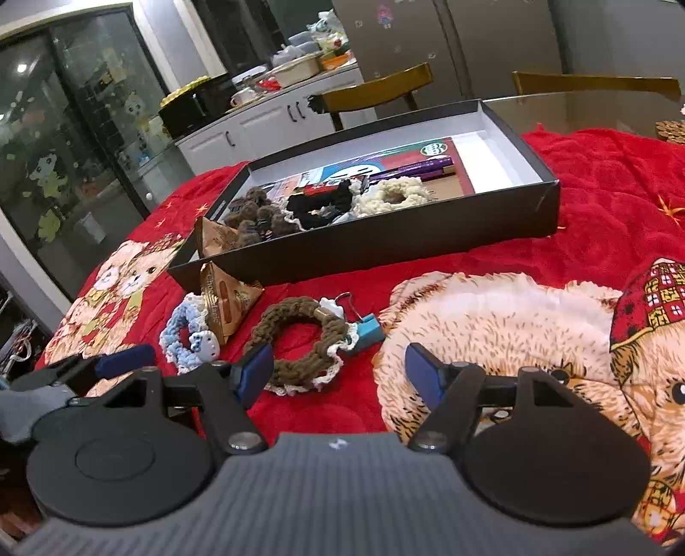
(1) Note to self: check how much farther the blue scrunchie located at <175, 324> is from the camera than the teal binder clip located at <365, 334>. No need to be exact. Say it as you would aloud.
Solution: fifty-one millimetres
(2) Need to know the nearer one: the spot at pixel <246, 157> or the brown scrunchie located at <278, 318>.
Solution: the brown scrunchie located at <278, 318>
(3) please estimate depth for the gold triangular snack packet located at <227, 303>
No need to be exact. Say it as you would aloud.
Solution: two hundred twenty-four millimetres
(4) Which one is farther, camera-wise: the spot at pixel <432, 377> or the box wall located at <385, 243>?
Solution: the box wall located at <385, 243>
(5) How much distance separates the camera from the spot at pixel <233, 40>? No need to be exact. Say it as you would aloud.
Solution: one thousand eight hundred thirty-two millimetres
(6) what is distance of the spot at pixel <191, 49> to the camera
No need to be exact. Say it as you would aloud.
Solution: one thousand seven hundred seventy-five millimetres
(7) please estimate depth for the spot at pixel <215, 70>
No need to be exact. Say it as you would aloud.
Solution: one thousand nine hundred seven millimetres
